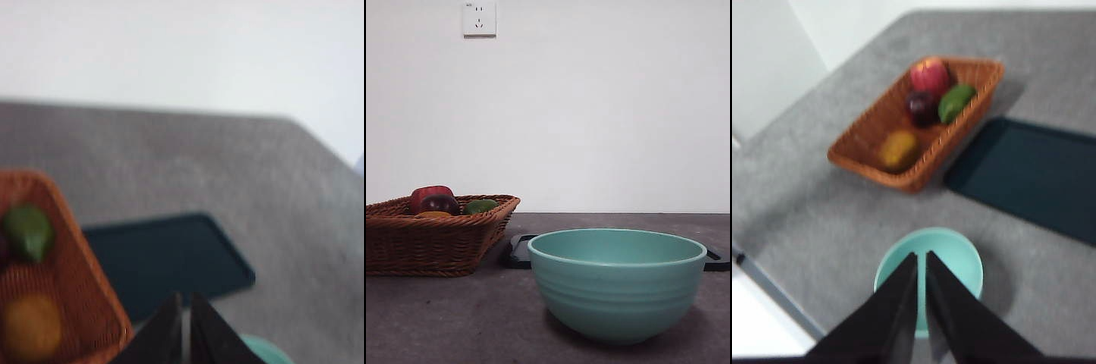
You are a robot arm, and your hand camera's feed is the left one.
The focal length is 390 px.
Along the approach axis only, how far from the fingertips to the green fruit located at (28,232)? Reply in plain English.
Roughly 30.7 cm.
does the tool need to go right to center on the green fruit located at (28,232)
Write 1 for yes and 0 for no.
0
In the eye-in-hand camera, how far vertically is the golden oval fruit located at (29,326) from the gripper's approach line? Reply in plain English.
Should be 16.3 cm down.
lateral offset of the golden oval fruit located at (29,326) from the gripper fingers? Reply in plain English.
Around 14.7 cm left.
how far is the golden oval fruit located at (29,326) in front of gripper along the direction its pointing
Reply in plain English.
It's 20.4 cm.
